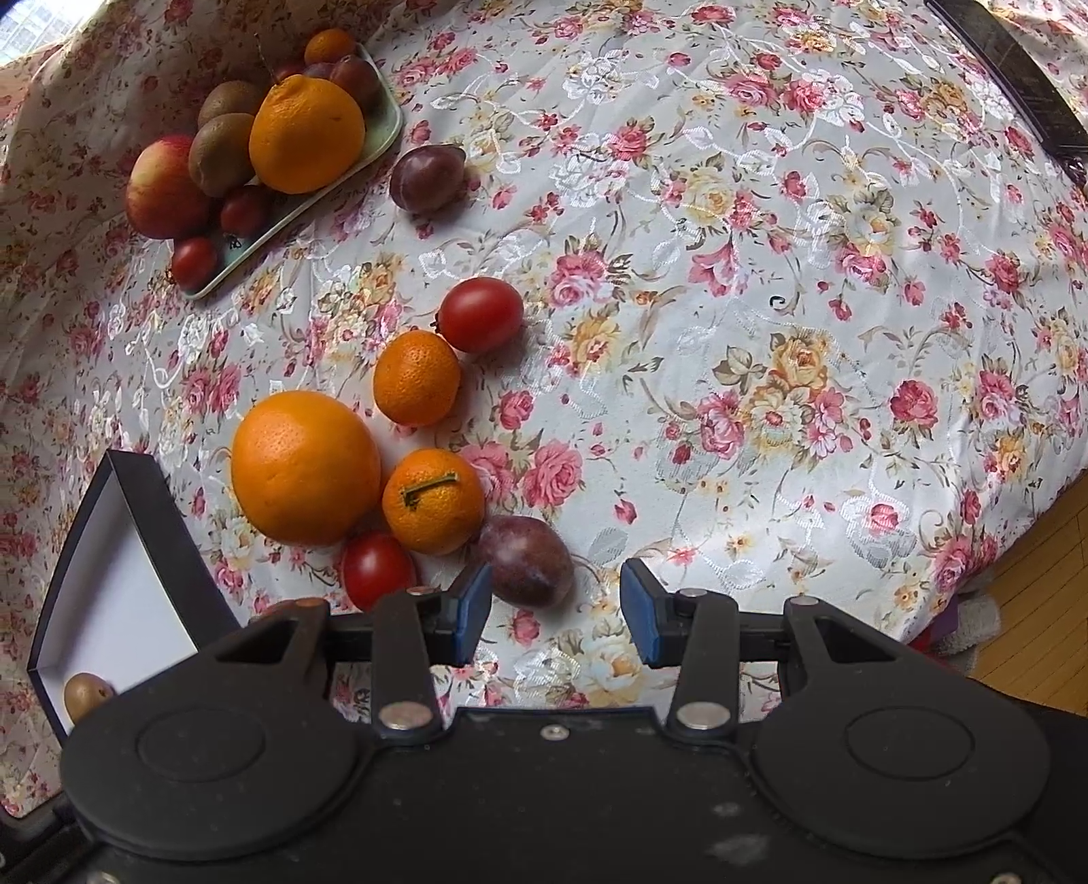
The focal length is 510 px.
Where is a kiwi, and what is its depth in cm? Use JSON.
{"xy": [221, 167], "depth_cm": 21.0}
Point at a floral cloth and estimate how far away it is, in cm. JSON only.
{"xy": [795, 256], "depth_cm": 20.2}
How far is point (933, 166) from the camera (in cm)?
19.0
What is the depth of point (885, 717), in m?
0.049
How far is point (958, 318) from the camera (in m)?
0.185
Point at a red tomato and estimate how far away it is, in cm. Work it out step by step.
Location: (481, 311)
Opposite edges: (472, 353), (487, 277)
Span in pixels = √((487 - 472)² + (353 - 277)²) = 77 px
Real span ≈ 3.2 cm
Depth = focal length × real span / span in pixels = 510 × 3.2 / 77 = 21.2 cm
